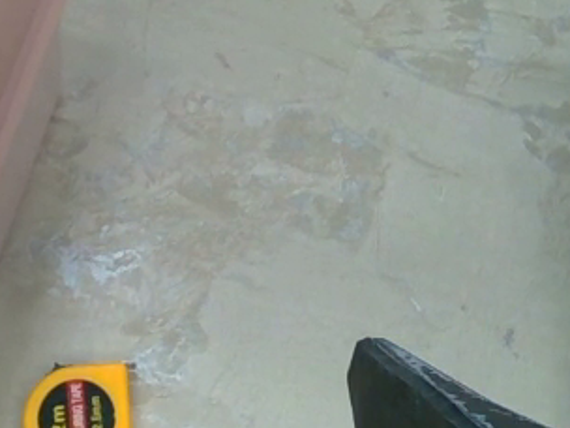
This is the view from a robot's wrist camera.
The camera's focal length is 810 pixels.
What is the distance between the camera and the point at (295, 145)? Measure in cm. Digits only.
50.8
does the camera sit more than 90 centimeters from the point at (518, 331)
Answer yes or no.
No
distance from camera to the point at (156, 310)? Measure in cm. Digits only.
45.4
